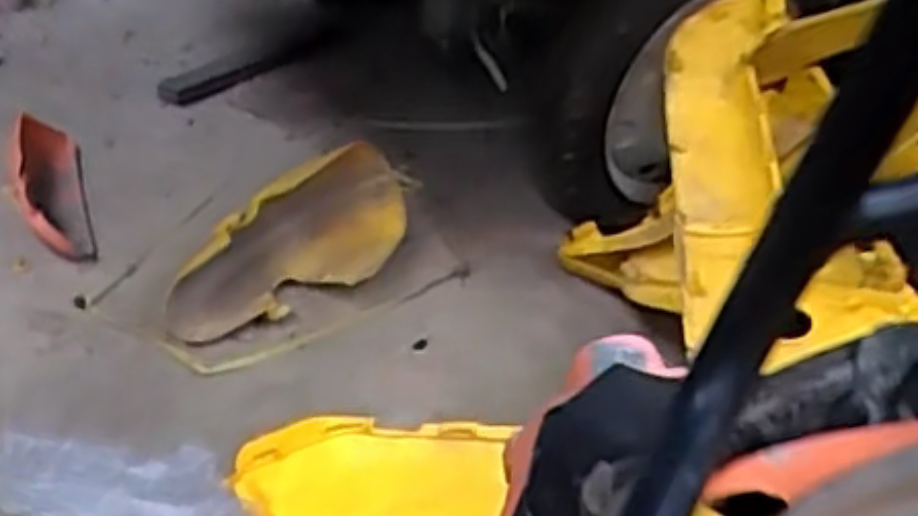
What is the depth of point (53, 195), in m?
1.501
